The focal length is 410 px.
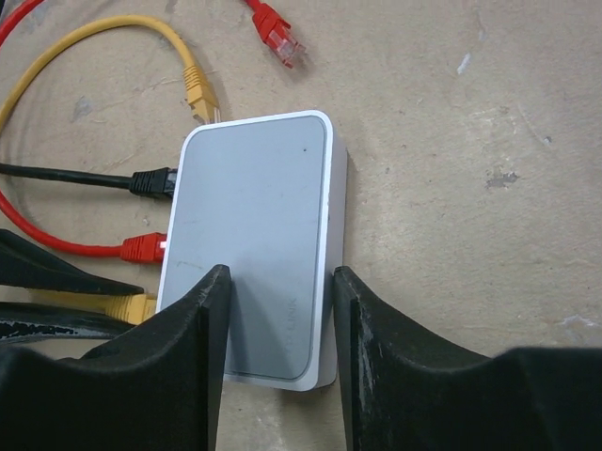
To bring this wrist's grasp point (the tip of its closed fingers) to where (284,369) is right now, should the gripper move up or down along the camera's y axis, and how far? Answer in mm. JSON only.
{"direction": "down", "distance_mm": 20}

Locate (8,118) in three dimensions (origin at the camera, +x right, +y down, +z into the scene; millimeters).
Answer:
(-199, -73, 268)

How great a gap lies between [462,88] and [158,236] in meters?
0.143

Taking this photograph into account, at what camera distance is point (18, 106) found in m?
0.267

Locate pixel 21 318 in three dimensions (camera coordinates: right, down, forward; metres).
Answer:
(-0.103, 0.034, 0.144)

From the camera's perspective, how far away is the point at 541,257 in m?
0.141

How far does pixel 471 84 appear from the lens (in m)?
0.166

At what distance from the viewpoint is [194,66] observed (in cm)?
20.9

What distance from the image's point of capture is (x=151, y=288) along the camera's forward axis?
19.0 cm

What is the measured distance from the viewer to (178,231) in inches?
6.51

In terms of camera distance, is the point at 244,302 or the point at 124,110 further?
the point at 124,110

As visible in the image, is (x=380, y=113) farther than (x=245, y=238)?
Yes

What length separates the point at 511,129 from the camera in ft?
0.512

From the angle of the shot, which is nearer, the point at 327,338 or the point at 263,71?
the point at 327,338

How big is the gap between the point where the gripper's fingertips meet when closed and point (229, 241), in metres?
0.031

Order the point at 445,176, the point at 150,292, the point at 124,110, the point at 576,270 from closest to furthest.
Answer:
1. the point at 576,270
2. the point at 445,176
3. the point at 150,292
4. the point at 124,110

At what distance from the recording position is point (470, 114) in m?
0.163

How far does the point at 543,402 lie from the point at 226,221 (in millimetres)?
130

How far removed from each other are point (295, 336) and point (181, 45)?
0.167 m

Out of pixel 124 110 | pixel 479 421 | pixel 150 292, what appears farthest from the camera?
pixel 124 110

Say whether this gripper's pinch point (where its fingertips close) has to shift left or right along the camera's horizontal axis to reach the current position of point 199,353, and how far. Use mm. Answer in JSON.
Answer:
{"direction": "left", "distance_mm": 21}

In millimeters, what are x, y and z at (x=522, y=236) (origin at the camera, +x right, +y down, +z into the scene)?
(77, 4, 145)

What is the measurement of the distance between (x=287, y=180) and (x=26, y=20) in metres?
0.277

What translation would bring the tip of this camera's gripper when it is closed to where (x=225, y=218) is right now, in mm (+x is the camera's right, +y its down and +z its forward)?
(-22, -31, 12)

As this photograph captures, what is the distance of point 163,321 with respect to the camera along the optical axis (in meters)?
0.101

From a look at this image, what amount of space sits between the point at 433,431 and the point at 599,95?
0.143 m

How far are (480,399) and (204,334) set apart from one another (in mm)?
84
